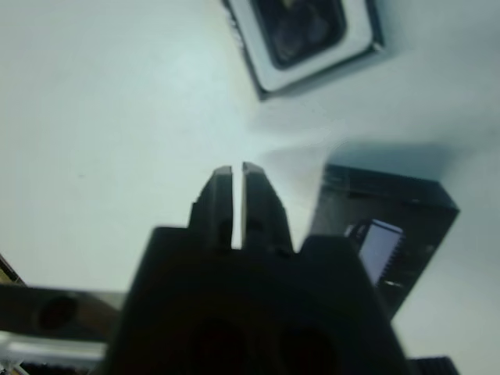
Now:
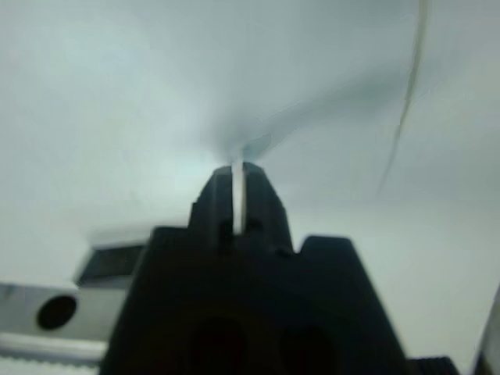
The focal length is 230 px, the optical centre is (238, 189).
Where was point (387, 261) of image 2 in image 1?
out of view
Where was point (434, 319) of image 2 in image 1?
out of view
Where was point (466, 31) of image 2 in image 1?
out of view
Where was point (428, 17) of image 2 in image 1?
out of view
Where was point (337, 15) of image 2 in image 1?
out of view
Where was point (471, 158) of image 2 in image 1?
out of view
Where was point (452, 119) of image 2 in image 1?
out of view
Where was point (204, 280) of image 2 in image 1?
on the gripper
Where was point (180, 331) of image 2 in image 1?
on the gripper
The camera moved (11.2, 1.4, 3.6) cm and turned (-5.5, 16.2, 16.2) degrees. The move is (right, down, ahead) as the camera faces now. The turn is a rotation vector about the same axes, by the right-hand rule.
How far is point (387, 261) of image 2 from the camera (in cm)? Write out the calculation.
In image 1: out of view, so can't triangulate
Estimated depth: about 16.7 cm
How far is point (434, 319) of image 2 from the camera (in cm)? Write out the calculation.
In image 1: out of view, so can't triangulate
Estimated depth: about 22.1 cm
